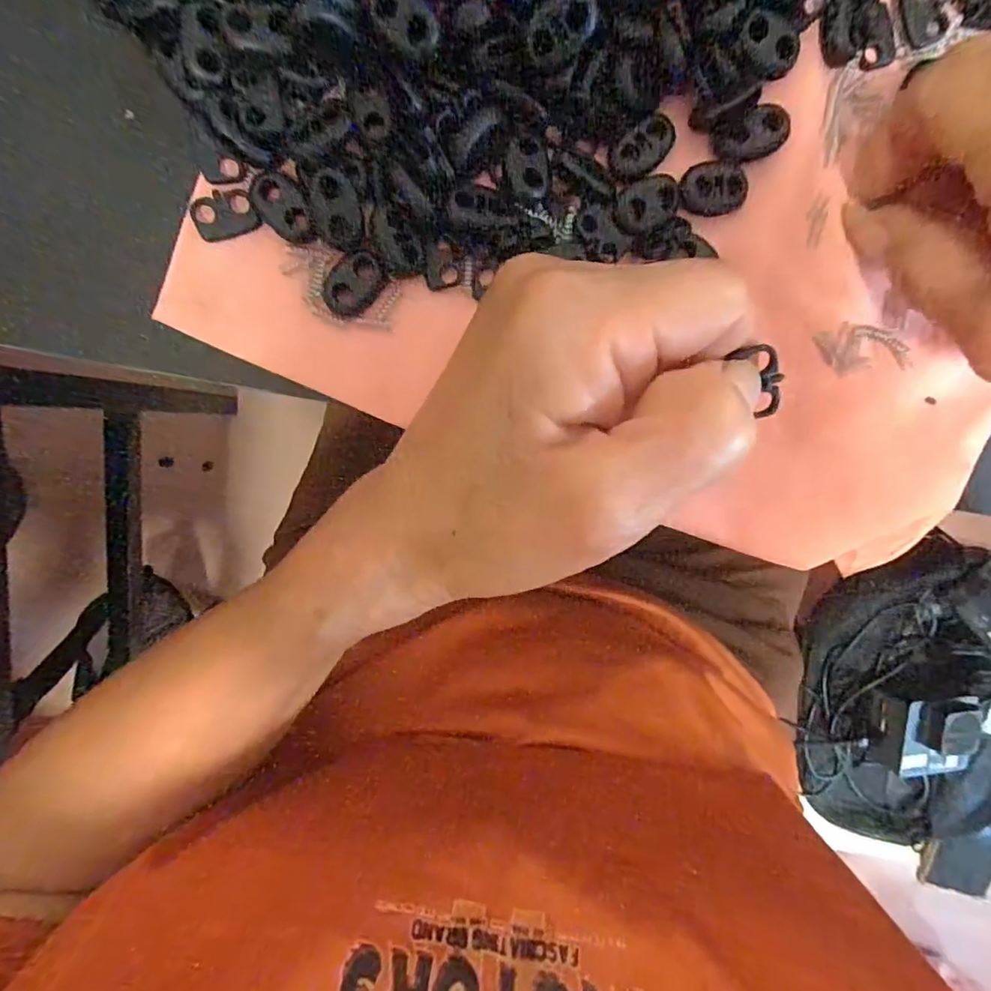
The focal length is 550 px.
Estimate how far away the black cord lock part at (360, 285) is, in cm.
16.8
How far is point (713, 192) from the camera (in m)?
0.166
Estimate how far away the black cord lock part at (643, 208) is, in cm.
16.7
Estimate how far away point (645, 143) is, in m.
0.164
